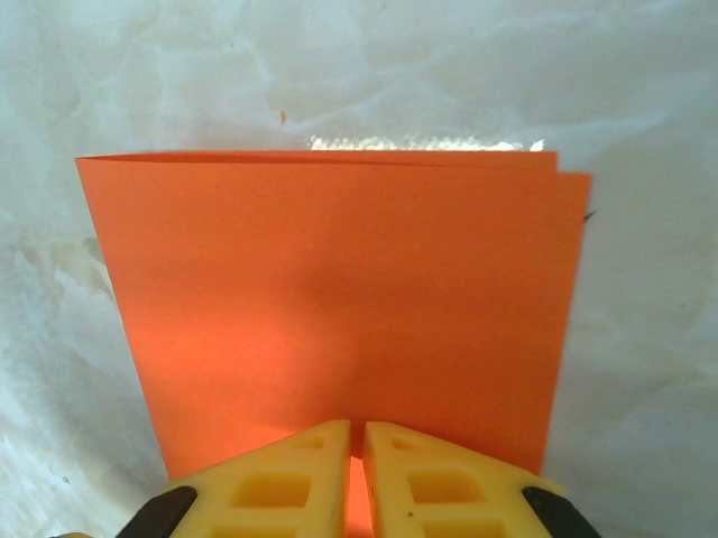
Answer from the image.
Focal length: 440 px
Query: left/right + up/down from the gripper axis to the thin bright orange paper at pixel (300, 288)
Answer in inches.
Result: left 0.5 / up 1.3
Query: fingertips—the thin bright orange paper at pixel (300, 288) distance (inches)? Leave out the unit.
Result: 1.4
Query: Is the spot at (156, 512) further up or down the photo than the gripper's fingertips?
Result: down
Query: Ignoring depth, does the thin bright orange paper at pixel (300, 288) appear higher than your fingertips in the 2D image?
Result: yes
